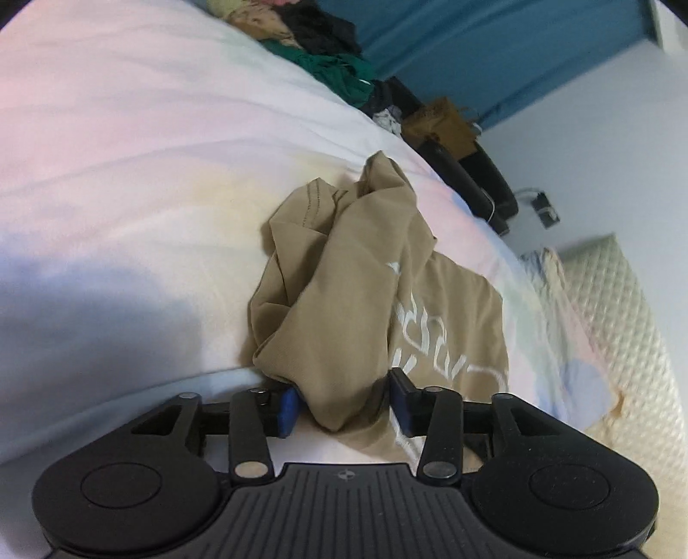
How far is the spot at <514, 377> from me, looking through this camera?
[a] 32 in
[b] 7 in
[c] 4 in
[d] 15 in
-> [d] 15 in
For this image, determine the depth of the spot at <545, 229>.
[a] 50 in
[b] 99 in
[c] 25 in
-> [a] 50 in
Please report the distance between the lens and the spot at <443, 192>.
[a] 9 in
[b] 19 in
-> [b] 19 in
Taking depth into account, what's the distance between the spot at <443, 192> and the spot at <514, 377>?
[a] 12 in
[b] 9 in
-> [a] 12 in
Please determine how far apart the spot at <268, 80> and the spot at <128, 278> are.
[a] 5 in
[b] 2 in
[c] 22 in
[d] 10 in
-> [d] 10 in
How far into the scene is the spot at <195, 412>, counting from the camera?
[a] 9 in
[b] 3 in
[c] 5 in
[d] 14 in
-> [b] 3 in
